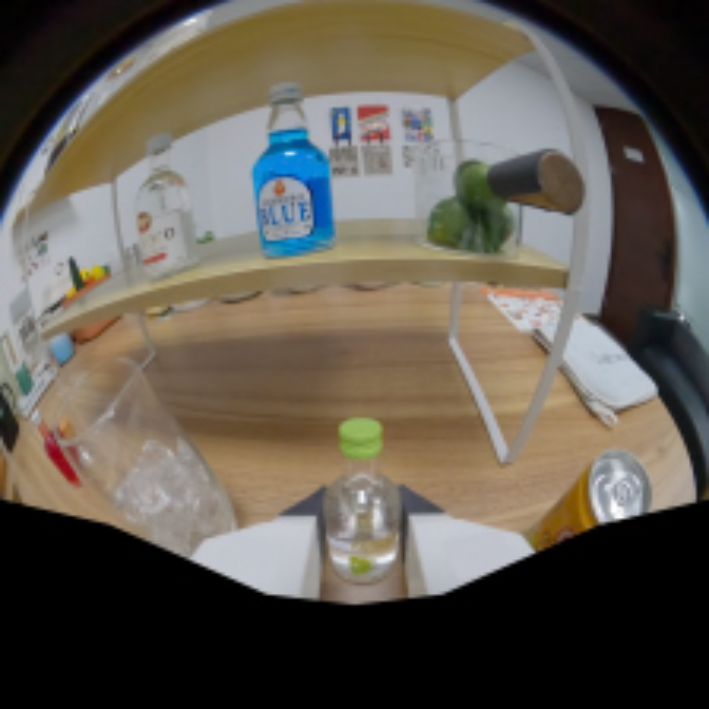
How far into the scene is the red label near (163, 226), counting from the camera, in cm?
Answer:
11.4
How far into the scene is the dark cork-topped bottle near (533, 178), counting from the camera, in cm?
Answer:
5.2
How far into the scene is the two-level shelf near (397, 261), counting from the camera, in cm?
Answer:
10.8
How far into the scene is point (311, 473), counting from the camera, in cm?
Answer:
20.2
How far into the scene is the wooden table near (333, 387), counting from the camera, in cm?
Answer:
29.1
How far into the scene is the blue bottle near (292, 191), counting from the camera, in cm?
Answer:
10.4
